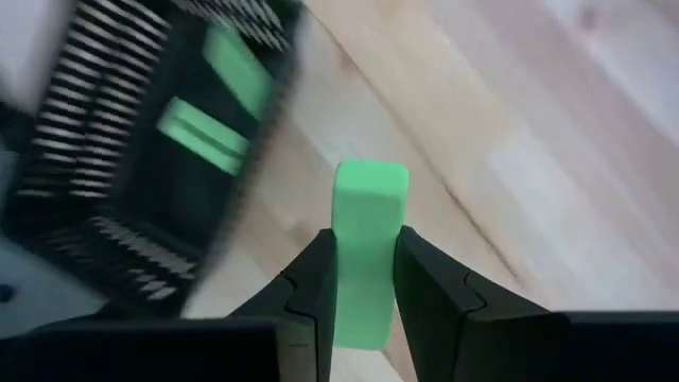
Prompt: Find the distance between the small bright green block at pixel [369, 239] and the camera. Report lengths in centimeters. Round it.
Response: 10 centimeters

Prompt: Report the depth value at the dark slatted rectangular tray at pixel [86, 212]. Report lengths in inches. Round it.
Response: 8 inches

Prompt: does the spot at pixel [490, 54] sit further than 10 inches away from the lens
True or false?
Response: False

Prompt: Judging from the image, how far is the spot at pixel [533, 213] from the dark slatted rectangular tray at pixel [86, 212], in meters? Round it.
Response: 0.25 meters

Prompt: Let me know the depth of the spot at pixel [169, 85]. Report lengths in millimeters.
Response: 203 millimeters

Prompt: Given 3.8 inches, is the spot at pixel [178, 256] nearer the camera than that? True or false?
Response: False

